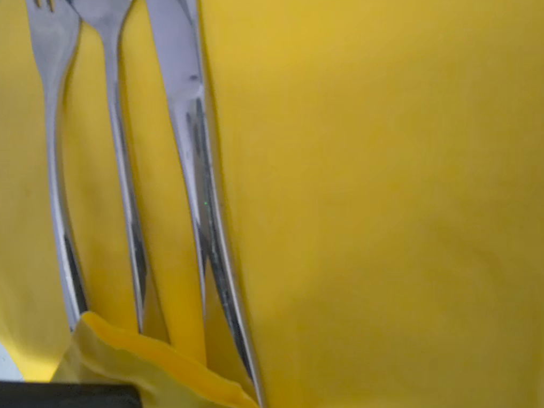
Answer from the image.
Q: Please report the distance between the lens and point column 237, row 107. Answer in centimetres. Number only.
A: 9.0
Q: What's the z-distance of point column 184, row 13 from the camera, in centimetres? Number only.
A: 9.1
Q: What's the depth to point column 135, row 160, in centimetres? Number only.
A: 10.2
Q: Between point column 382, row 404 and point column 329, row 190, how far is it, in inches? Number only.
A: 1.9
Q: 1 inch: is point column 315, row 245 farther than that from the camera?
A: yes
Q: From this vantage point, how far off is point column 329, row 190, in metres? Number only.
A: 0.086
